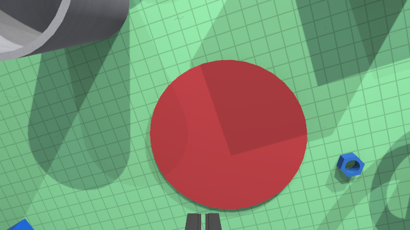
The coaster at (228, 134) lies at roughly 172 millimetres from the camera.
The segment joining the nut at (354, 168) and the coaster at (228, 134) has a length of 84 millimetres.
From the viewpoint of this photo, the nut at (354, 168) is 170 millimetres away.
